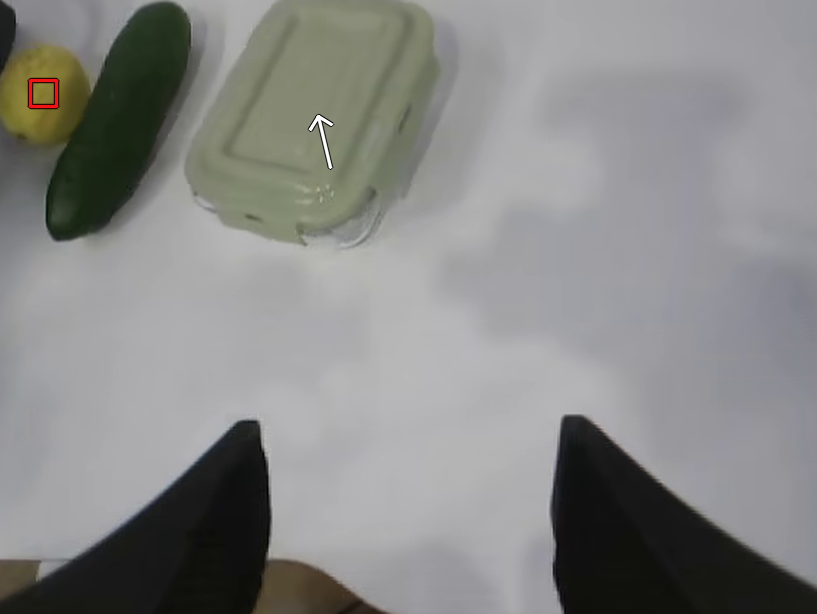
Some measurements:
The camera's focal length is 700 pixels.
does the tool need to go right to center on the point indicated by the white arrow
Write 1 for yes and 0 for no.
0

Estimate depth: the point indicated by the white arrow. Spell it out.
three hundred fifty-three millimetres

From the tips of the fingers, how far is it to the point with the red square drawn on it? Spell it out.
four hundred twelve millimetres

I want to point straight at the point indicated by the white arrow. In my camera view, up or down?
up

